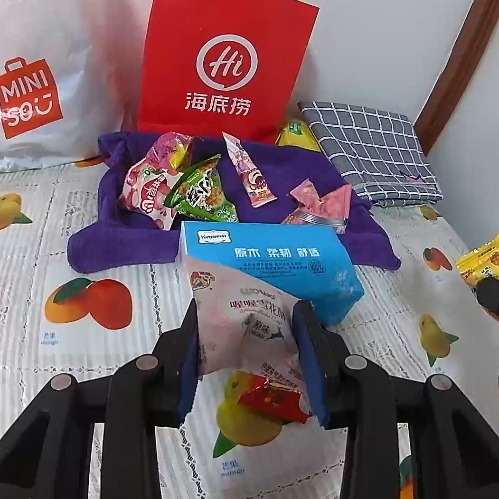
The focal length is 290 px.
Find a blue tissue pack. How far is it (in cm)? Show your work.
Location: (303, 260)
Edge pixels: (191, 221), (363, 291)
Apparent span = sqrt((363 - 191)^2 + (291 - 221)^2) = 186 px
Actual span: about 16.6 cm
Distance = focal length * actual span / apparent span = 290 * 16.6 / 186 = 25.9 cm
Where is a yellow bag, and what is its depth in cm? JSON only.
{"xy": [496, 256], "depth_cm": 13.6}
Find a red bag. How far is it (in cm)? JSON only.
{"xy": [224, 46], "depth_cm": 33.1}
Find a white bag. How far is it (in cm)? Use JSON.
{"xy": [32, 99], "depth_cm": 26.1}
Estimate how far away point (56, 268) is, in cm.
23.8
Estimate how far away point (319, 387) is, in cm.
6.9
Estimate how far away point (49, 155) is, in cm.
32.9
